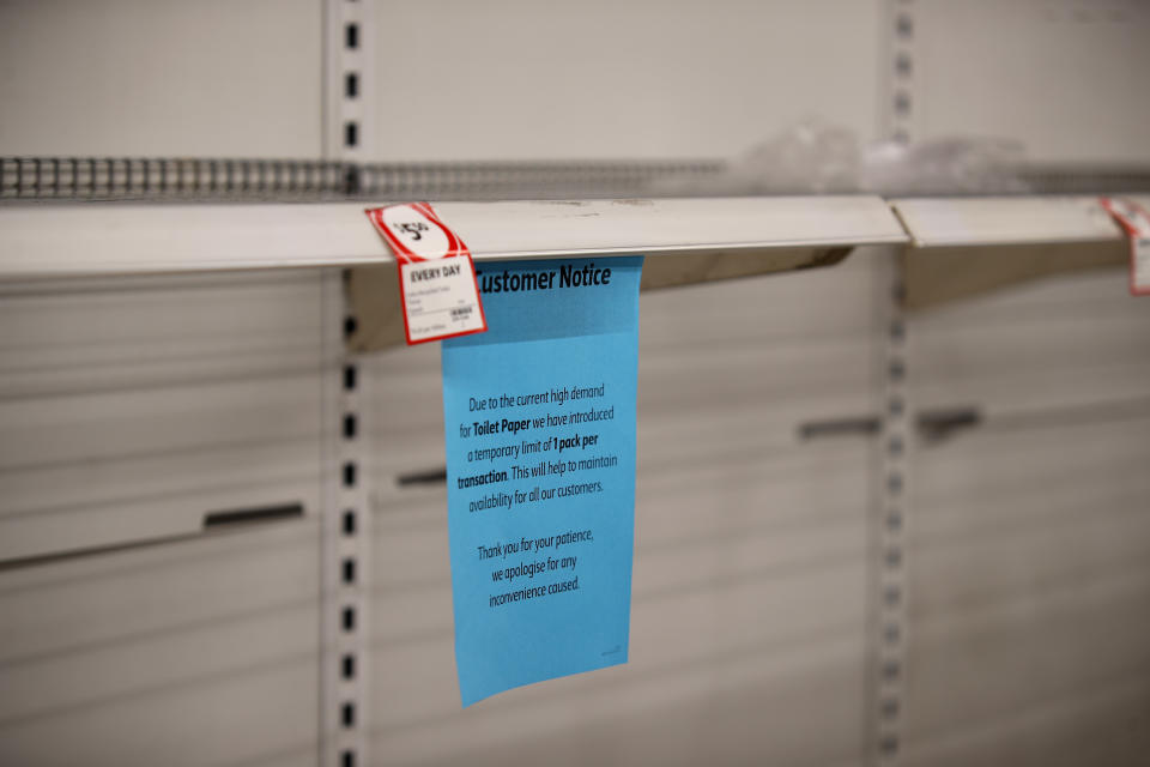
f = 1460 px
Q: I'd like the distance from the camera to point [512, 76].
[A] 5368 mm [B] 1302 mm [C] 2643 mm [D] 10903 mm
A: [B]
Q: Between the red price tag at [430, 273] and point [700, 22], which is at greater depth?
[A] the red price tag at [430, 273] [B] point [700, 22]
A: [B]
Q: The blue paper sign is how far from the camera?
[A] 3155 mm [B] 1799 mm [C] 5534 mm [D] 1025 mm
A: [D]
